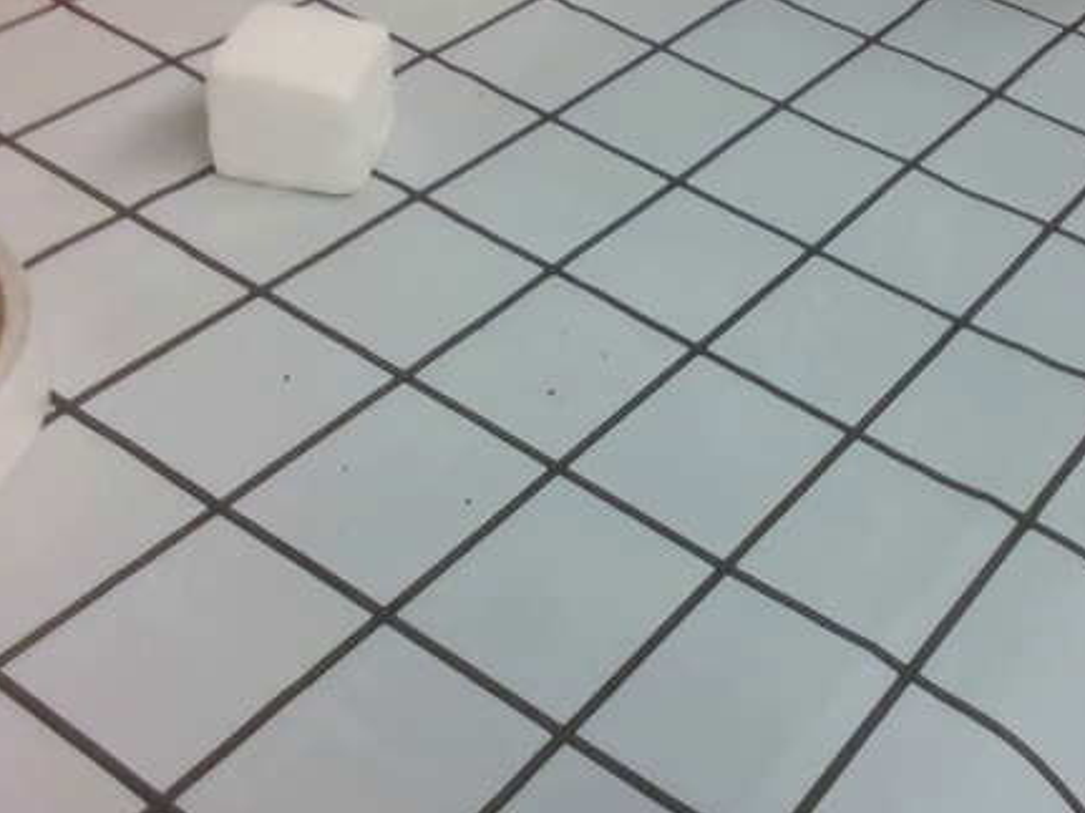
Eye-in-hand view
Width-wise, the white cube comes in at 4.5 centimetres.
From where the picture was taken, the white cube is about 34.7 centimetres away.
